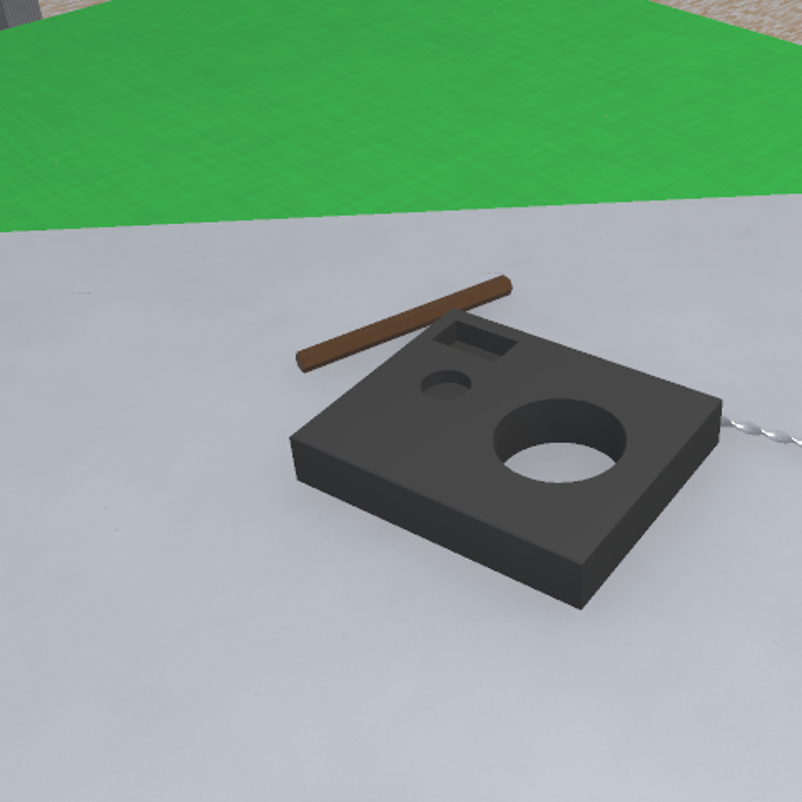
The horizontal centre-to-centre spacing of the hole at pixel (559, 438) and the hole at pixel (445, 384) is 4 centimetres.
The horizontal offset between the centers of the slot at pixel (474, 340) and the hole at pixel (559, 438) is 6 centimetres.
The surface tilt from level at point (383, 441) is 0°.
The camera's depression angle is 36°.
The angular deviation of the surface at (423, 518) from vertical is 0°.
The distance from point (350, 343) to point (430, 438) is 7 centimetres.
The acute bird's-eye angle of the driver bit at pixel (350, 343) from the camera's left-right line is 30°.
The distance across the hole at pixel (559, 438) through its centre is 4 centimetres.
